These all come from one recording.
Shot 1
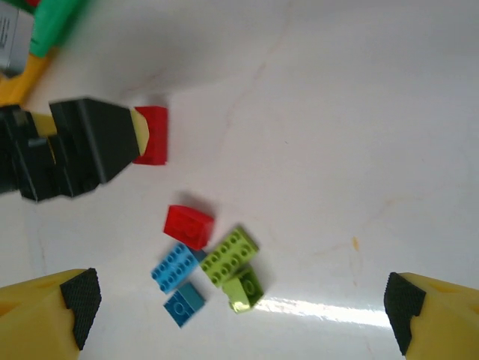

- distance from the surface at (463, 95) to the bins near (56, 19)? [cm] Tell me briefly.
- Somewhere around 43.3 cm.
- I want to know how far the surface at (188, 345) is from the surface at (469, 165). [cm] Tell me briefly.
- 33.2 cm
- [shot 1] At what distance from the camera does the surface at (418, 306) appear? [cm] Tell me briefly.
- The camera is 7.8 cm from the surface at (418, 306).
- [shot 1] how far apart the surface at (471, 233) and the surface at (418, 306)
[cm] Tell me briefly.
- About 18.5 cm.
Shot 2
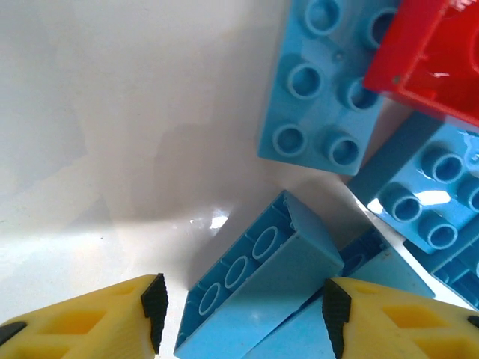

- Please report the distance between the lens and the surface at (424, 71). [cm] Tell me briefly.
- Depth: 5.8 cm.
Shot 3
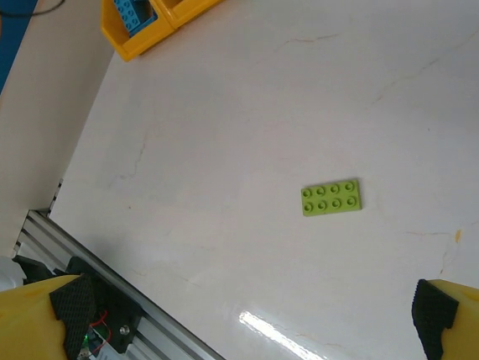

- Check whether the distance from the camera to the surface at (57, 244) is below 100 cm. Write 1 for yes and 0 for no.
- 1
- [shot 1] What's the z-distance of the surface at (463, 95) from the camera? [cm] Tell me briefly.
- About 21.3 cm.
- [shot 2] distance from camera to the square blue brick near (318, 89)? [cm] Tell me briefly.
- It's about 7.7 cm away.
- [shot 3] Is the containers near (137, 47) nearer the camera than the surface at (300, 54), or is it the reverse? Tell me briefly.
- I'd say the surface at (300, 54).
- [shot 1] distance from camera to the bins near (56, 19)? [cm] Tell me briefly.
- About 35.6 cm.
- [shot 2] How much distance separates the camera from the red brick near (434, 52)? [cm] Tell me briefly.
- Around 5.7 cm.
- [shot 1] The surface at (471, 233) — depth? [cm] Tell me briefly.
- Roughly 21.6 cm from the viewpoint.
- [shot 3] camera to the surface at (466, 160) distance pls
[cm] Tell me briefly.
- 30.3 cm.
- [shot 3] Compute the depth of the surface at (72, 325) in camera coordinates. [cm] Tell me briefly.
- 8.7 cm or so.
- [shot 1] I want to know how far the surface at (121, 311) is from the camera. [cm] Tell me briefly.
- 38.9 cm from the camera.
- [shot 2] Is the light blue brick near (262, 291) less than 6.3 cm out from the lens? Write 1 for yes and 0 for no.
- 0
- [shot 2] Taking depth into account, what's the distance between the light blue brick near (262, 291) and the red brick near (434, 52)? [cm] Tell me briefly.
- I'd say 7.4 cm.
